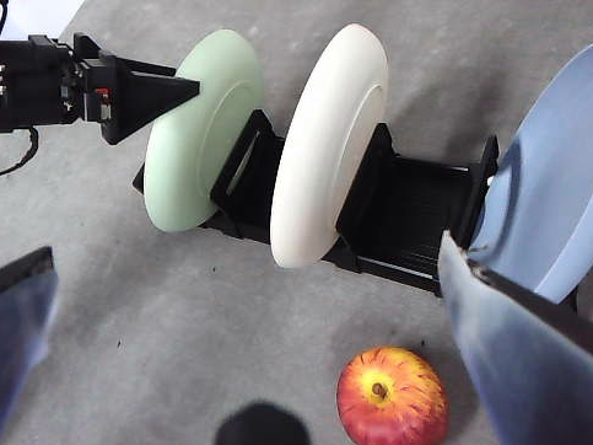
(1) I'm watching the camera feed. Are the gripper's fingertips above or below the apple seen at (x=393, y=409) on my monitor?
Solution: Above.
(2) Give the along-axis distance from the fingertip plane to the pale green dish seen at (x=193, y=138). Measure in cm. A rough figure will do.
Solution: 31 centimetres.
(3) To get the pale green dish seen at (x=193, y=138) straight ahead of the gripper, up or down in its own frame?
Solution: Down.
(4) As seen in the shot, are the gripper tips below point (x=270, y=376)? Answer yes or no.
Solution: No.
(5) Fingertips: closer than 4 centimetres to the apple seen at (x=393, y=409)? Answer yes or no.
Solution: No.
